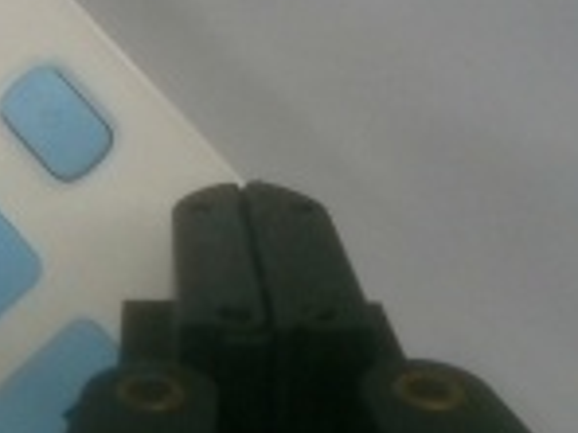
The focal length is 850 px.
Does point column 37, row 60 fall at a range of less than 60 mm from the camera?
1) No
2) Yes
1)
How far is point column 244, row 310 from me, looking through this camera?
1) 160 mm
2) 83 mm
2)
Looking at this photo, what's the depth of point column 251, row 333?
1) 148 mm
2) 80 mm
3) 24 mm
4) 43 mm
2)
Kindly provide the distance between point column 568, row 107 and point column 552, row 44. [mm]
12 mm
